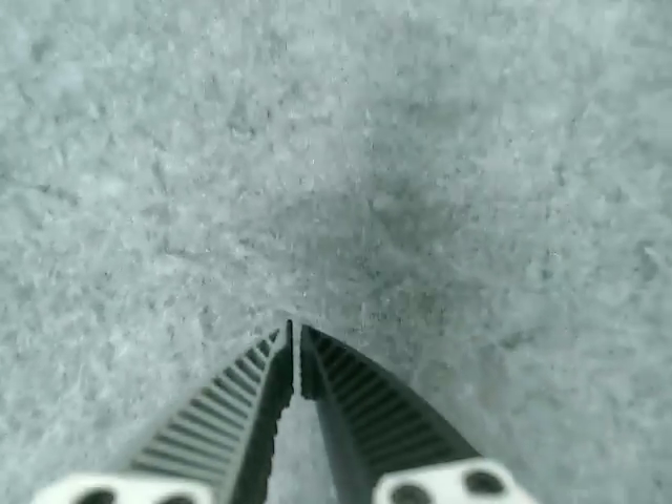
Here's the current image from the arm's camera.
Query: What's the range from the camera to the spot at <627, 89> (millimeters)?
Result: approximately 197mm
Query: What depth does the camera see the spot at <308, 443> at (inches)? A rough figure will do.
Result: approximately 8in
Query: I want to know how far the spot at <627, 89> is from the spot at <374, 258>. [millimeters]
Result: approximately 126mm
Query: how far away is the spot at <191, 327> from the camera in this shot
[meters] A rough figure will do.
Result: approximately 0.20m
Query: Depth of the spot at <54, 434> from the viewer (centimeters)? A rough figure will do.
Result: approximately 20cm
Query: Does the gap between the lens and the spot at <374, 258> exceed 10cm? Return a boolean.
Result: true
